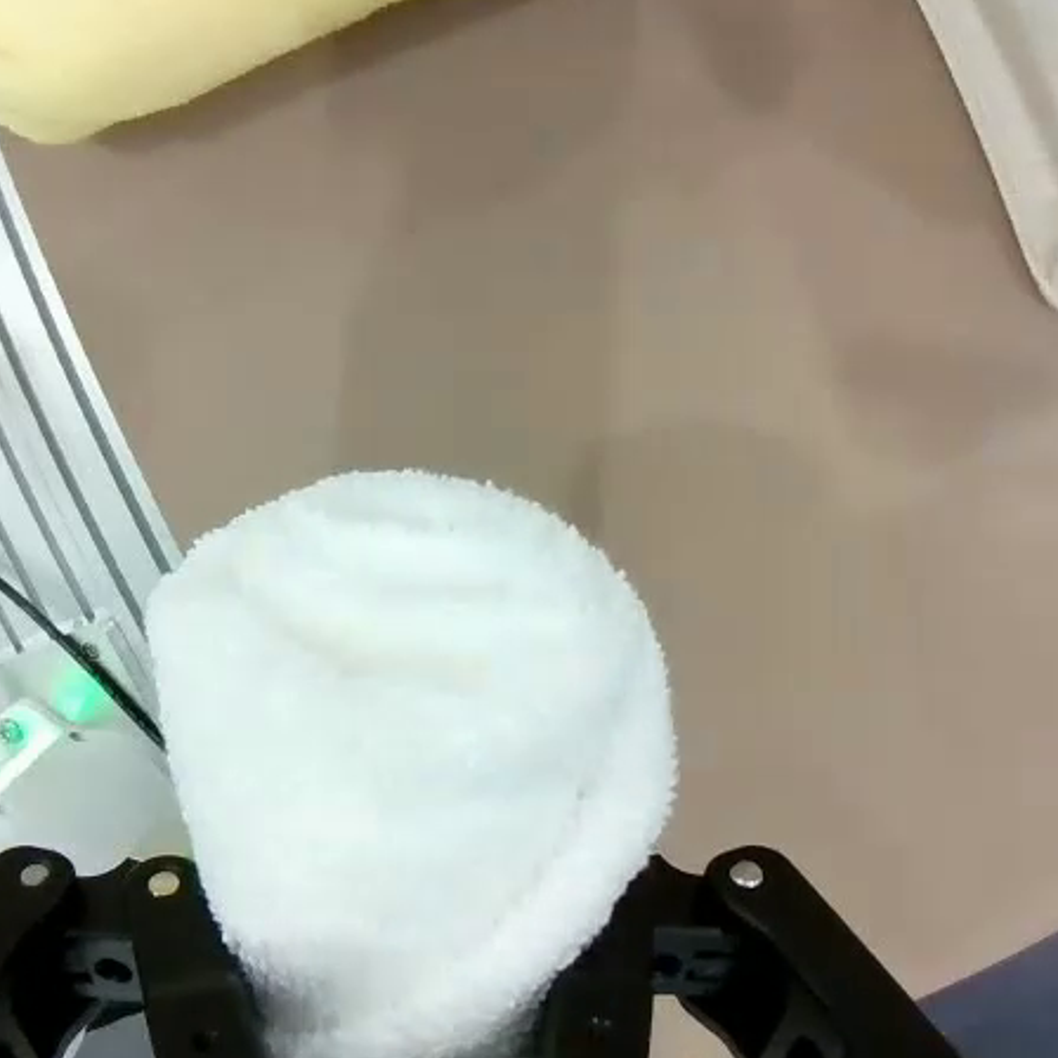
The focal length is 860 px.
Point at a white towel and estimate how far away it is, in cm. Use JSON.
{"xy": [412, 681], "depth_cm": 9.2}
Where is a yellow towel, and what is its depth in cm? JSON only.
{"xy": [62, 55], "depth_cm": 19.0}
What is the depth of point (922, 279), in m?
0.240
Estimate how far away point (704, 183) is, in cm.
24.2
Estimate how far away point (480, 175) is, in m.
0.250
